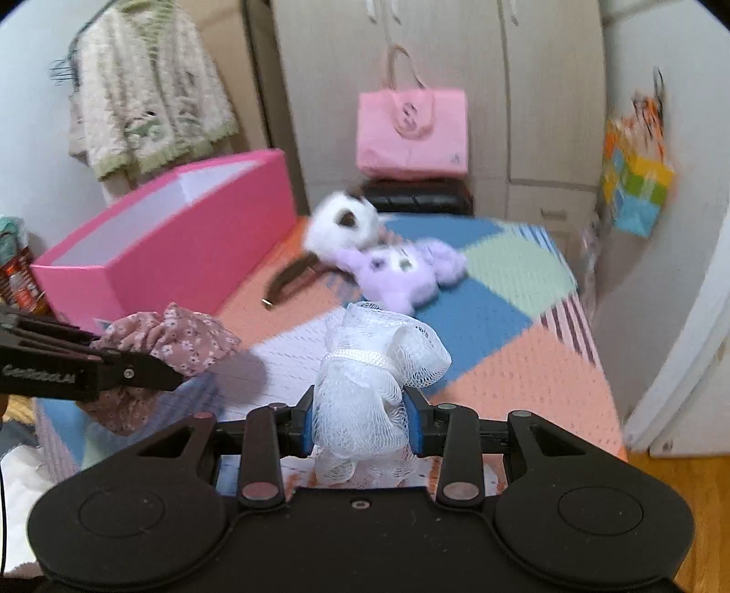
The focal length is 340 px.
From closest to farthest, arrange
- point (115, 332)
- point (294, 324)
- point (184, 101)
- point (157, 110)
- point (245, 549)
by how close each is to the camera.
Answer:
point (245, 549), point (115, 332), point (294, 324), point (157, 110), point (184, 101)

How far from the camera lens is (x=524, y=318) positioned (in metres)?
0.261

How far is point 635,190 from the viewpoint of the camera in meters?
0.530

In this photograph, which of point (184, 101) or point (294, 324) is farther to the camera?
point (184, 101)

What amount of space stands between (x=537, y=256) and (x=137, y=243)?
385mm

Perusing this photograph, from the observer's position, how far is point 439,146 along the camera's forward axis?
0.840 meters

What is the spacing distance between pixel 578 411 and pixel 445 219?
12.19 inches

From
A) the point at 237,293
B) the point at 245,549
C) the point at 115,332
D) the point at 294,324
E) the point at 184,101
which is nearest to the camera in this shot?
the point at 245,549

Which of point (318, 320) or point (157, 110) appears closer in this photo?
point (318, 320)

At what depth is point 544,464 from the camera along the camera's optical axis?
0.060m

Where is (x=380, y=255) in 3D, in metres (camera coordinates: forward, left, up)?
(0.276, -0.017, 0.051)

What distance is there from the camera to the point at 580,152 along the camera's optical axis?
2.786 feet

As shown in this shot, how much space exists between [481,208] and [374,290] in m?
0.969

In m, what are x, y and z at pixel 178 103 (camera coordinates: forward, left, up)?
(0.860, 0.613, 0.726)

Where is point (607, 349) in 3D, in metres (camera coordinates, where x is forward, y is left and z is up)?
(0.893, -0.811, -0.101)

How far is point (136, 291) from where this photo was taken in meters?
0.220

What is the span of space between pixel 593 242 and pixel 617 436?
104.7cm

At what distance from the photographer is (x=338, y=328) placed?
148mm

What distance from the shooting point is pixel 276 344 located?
27.2 cm

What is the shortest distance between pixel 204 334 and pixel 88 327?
194mm

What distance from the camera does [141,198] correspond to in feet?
1.298

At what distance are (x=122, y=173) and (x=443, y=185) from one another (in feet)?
3.246
